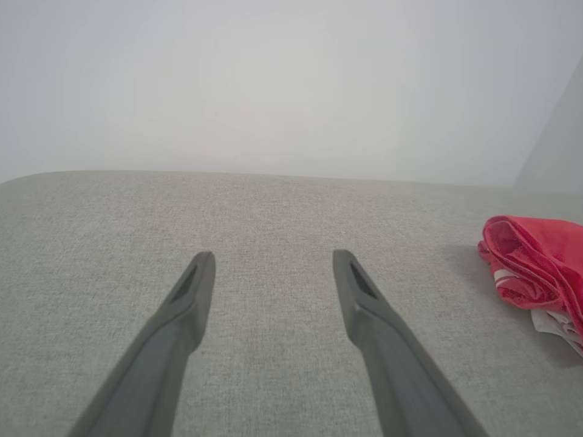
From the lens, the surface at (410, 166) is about 26.7 in away.
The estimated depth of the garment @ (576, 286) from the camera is 8.5 in.
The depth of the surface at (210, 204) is 13.5 in.
